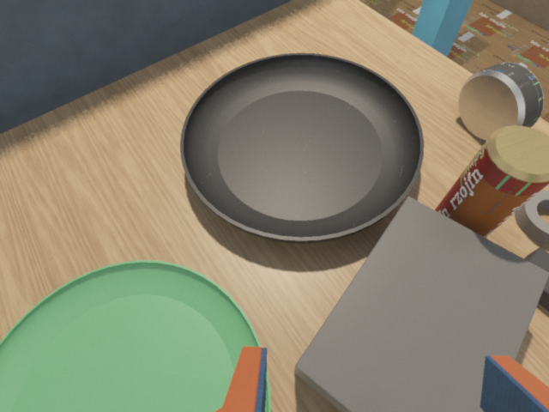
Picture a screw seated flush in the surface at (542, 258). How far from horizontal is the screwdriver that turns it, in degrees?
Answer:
approx. 90°
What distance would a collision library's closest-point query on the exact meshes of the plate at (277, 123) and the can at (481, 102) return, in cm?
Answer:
approx. 6.5 cm
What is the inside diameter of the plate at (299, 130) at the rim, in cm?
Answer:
approx. 27.1 cm
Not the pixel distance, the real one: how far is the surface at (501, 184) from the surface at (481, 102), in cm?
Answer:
approx. 18.7 cm
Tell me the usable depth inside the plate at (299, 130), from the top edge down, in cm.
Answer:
approx. 3.1 cm
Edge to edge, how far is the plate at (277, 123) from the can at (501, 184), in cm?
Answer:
approx. 3.1 cm
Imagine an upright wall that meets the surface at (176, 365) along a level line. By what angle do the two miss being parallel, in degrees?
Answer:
approx. 90°
